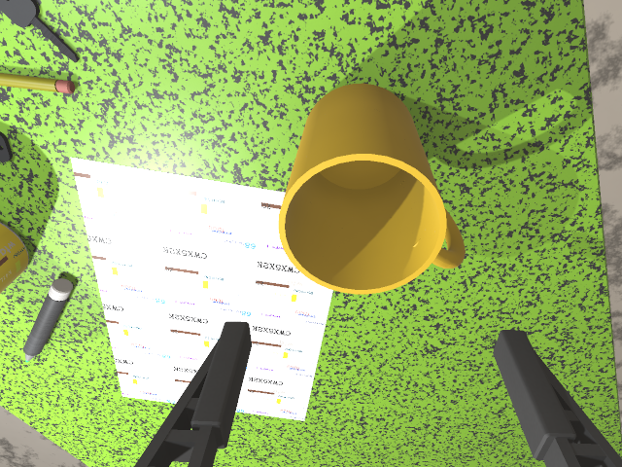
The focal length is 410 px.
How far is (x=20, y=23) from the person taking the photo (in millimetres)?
255

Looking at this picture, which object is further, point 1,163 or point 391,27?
point 1,163

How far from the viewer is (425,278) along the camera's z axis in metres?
0.342

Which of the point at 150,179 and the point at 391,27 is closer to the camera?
the point at 391,27

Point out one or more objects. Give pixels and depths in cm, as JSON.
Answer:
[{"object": "marker", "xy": [47, 317], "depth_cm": 38.6}, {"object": "key", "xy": [29, 17], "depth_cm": 25.3}, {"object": "mug", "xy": [364, 200], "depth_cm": 28.1}, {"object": "pen", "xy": [10, 80], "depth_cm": 27.1}]

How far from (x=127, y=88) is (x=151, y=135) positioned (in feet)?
0.109

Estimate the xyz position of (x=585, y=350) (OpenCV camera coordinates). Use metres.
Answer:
(0.262, 0.112, 0.374)

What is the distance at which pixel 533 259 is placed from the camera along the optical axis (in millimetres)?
321

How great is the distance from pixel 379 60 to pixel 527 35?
87mm

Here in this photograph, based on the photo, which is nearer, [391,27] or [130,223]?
[391,27]

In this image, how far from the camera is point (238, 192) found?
0.311 meters

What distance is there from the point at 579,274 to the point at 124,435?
0.543m

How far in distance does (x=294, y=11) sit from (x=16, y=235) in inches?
11.39

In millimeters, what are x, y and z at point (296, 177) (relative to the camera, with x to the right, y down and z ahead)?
(-6, -25, 179)

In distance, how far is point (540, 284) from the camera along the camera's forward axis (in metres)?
0.335

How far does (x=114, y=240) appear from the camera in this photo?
0.348 metres

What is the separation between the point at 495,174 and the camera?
0.284 m

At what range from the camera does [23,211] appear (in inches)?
13.38
